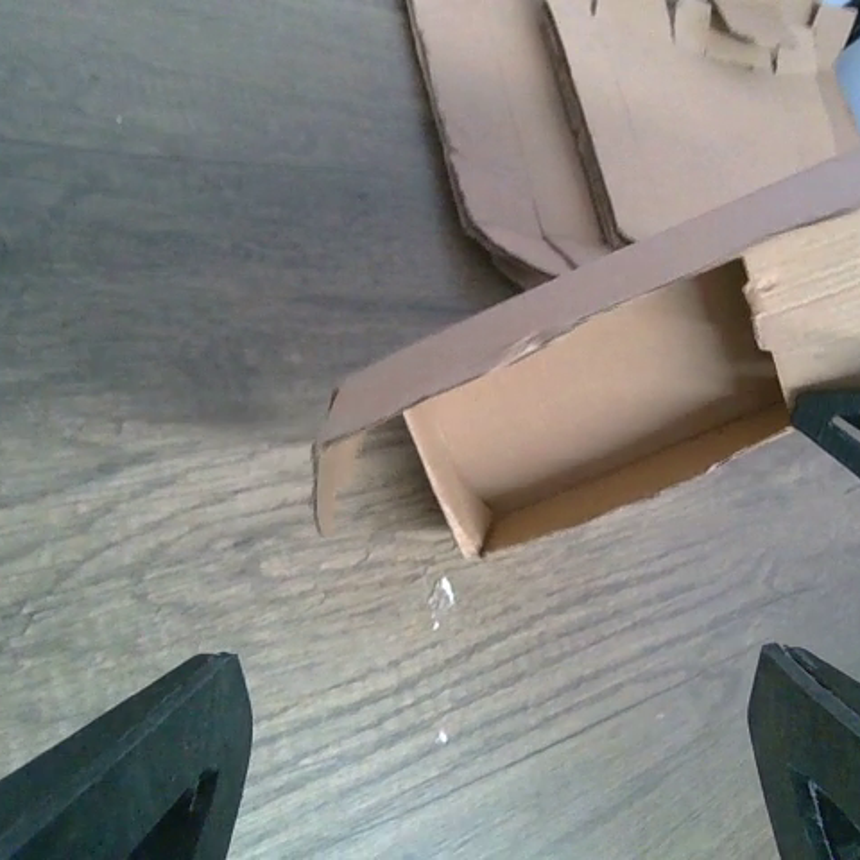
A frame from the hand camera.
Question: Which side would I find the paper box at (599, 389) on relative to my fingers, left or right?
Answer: Easy: right.

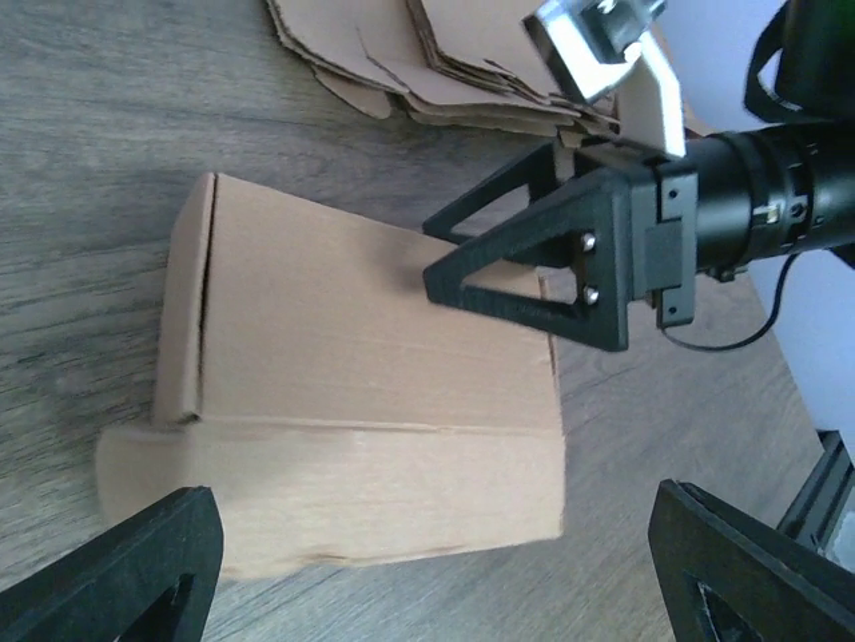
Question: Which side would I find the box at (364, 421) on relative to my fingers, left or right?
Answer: Easy: left.

